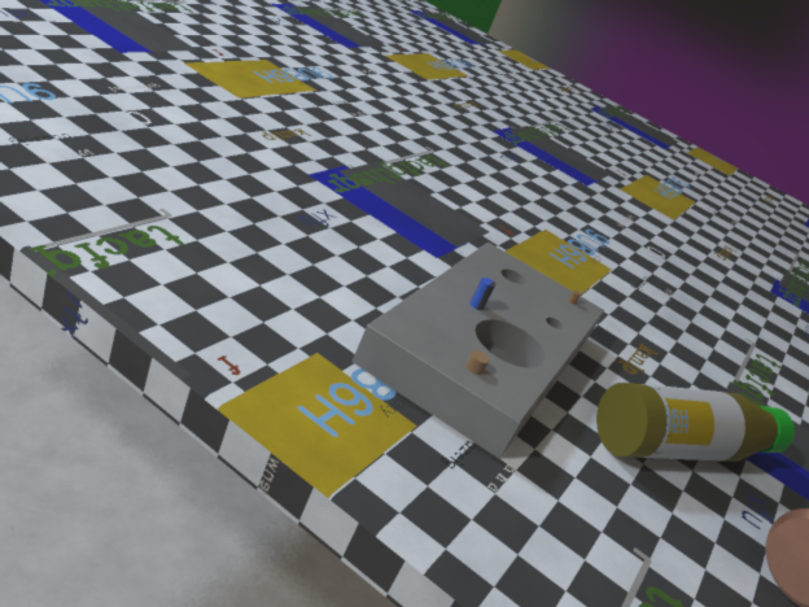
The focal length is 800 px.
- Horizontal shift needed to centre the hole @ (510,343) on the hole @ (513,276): 91 mm
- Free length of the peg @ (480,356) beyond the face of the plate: 8 mm
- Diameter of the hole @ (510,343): 46 mm
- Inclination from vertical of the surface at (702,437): 20°
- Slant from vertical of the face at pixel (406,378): 0°
